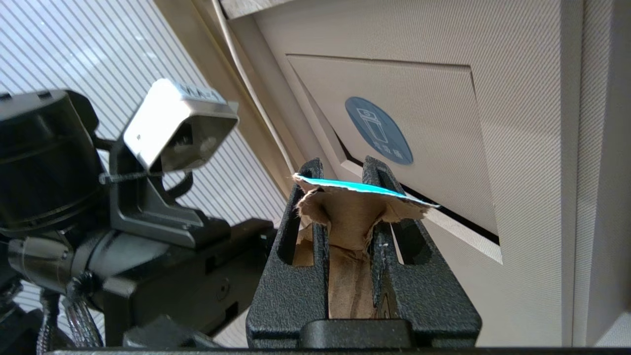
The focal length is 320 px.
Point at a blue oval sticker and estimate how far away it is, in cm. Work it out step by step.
Position in the image: (377, 128)
Opposite edges: (352, 97), (407, 164)
Apparent span = sqrt((407 - 352)**2 + (164 - 97)**2) = 87 px
Actual span ~ 9.2 cm
Distance from the camera = focal length * actual span / apparent span = 320 * 9.2 / 87 = 33.8 cm
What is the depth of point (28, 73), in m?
0.435
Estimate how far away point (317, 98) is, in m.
0.431
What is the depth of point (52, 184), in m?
0.165
